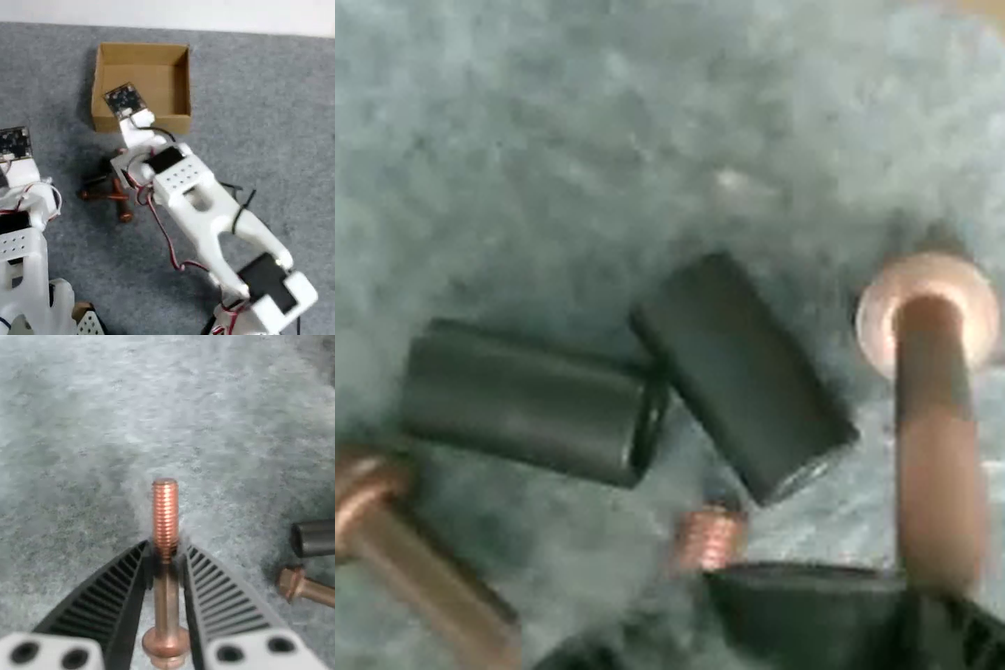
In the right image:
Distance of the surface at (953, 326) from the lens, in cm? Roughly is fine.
18 cm

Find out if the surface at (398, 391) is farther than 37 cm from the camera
no

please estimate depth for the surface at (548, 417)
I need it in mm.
179 mm

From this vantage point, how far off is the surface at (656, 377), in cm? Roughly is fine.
18 cm

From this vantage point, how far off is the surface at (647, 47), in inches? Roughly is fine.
8 in

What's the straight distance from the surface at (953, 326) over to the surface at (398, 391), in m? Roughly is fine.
0.08 m

